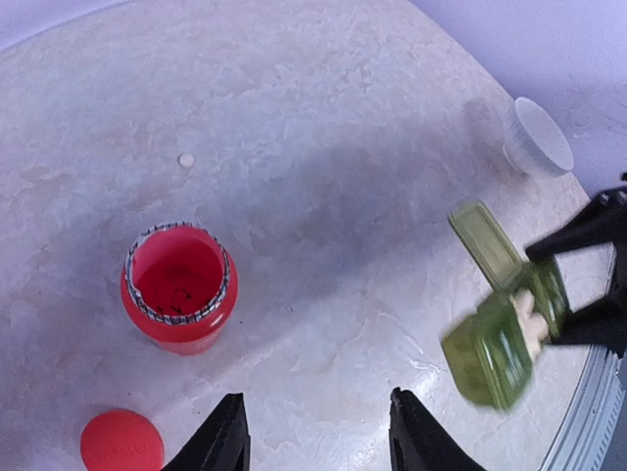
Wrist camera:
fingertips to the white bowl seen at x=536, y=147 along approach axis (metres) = 0.294
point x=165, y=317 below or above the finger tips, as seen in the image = above
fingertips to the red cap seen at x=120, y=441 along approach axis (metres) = 0.024
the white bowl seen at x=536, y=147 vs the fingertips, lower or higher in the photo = higher
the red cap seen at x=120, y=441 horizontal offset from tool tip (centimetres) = 11.3 to the left
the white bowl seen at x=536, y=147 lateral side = right
